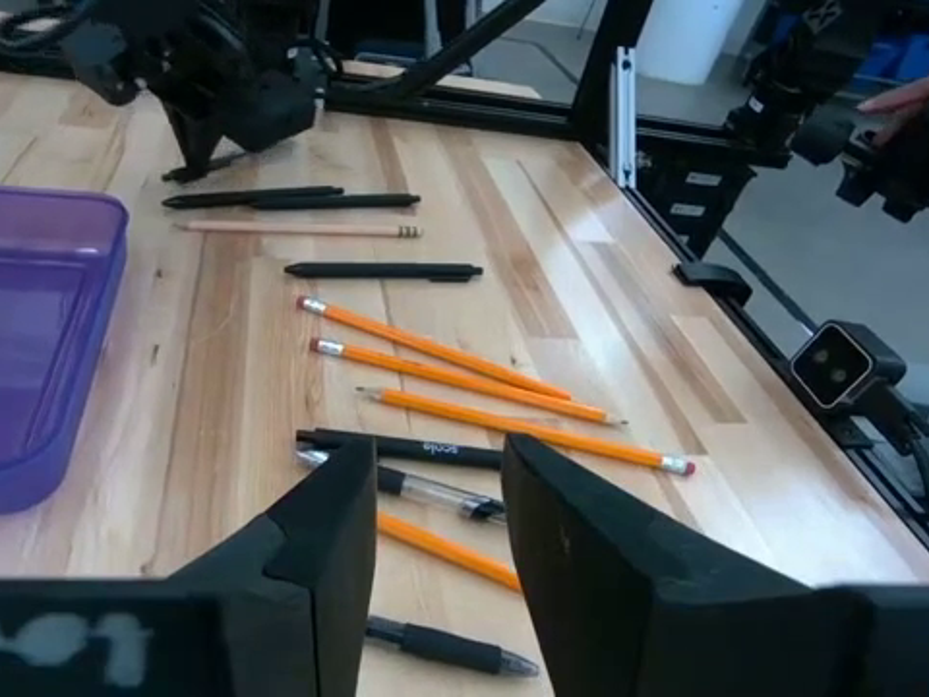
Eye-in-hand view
Along the gripper's pointing direction, the pen near 434,452 lies ahead of the fingertips by 0.184 m.
